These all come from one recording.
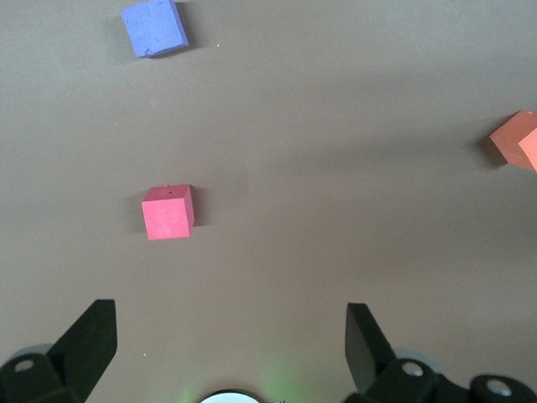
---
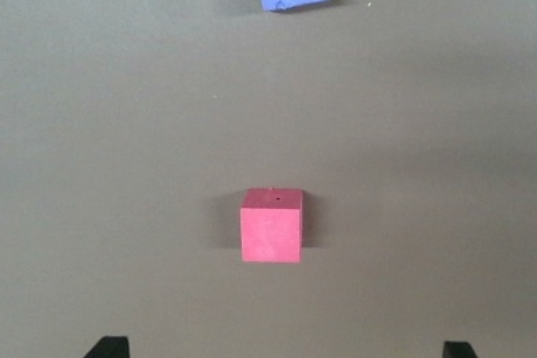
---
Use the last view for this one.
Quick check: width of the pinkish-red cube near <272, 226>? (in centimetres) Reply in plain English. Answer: Measured across, the pinkish-red cube near <272, 226> comes to 6.2 centimetres.
